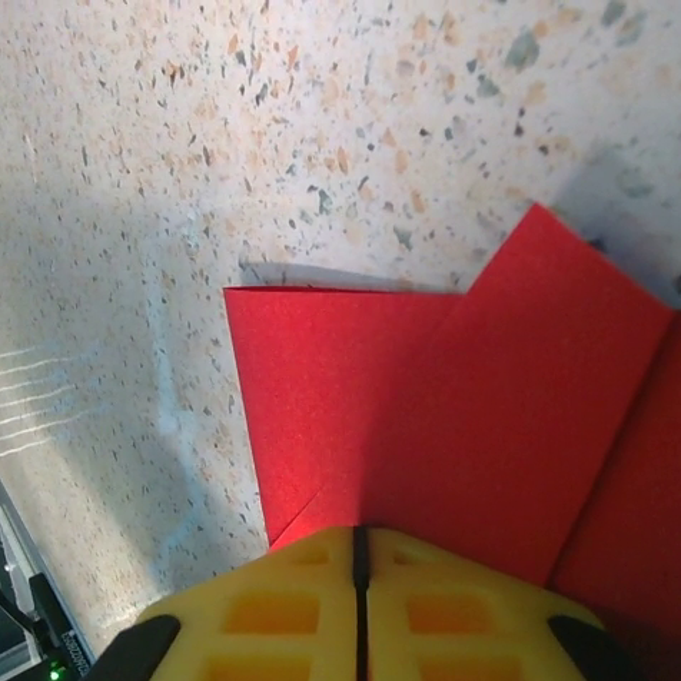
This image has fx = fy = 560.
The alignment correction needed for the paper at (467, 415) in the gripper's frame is 1.3 cm to the right and 3.4 cm up.
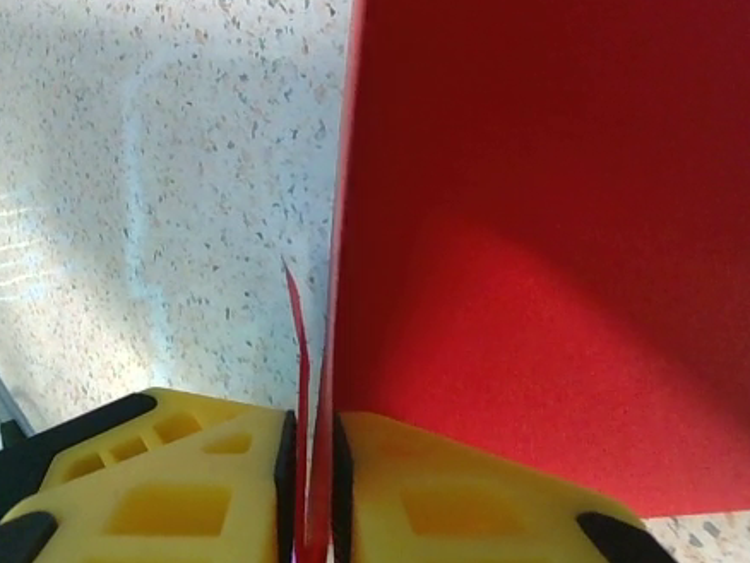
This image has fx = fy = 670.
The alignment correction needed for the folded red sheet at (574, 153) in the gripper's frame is 3.9 cm to the right and 3.3 cm up.
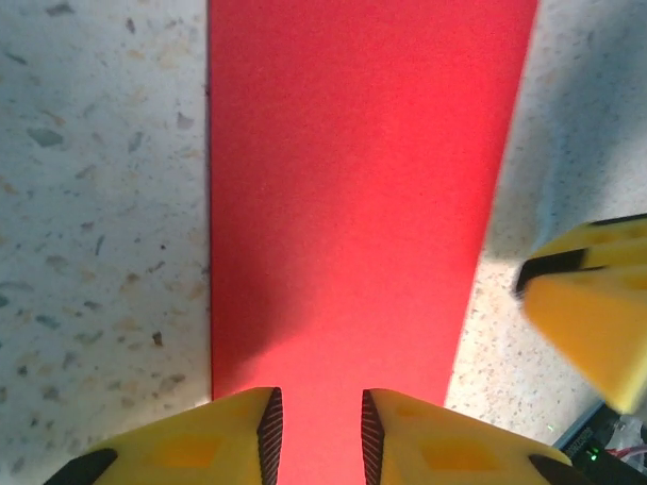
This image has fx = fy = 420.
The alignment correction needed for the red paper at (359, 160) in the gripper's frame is 0.9 cm to the right and 4.8 cm up.
